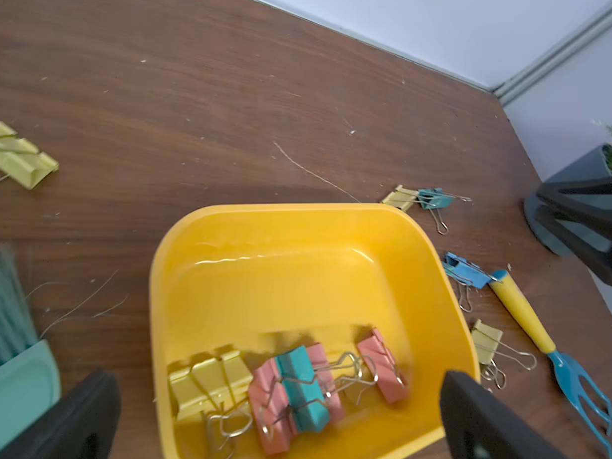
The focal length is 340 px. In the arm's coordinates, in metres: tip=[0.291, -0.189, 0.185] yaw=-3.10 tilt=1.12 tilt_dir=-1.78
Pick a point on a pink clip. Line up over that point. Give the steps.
Pink clip: pixel (372, 347)
Spot straight below the gripper: (159, 404)
Error right in the image ≈ 0.171 m
Error up in the image ≈ 0.042 m
Image right, in the arm's axes = (cos(yaw), sin(yaw)) = (cos(-3.10), sin(-3.10)) = (-0.999, -0.042)
Image up, in the arm's axes = (-sin(yaw), cos(yaw)) = (0.042, -0.999)
Move = error right × image right + error up × image up = 0.171 × (-0.999, -0.042) + 0.042 × (0.042, -0.999) = (-0.169, -0.049) m
New position = tip + move = (0.291, -0.189) + (-0.169, -0.049) = (0.122, -0.238) m
Length of the move = √((-0.169)² + (-0.049)²) = 0.176 m
Lined up before the move (within 0.02 m)? 0.176 ≥ 0.02, so no
